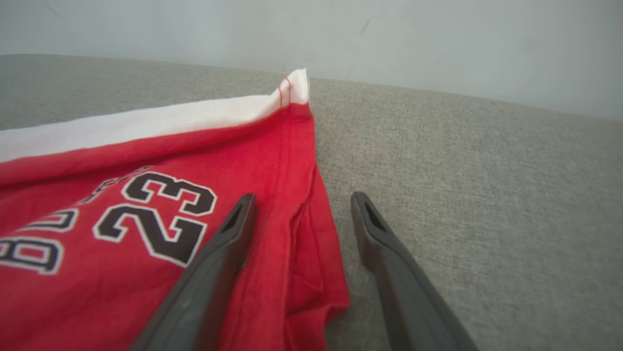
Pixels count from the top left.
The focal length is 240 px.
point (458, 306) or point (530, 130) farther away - Point (530, 130)
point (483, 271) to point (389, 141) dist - 8.3 centimetres
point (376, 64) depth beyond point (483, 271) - 21.0 centimetres
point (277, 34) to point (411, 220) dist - 30.0 centimetres
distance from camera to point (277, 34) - 30.8 centimetres
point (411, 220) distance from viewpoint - 10.7 centimetres
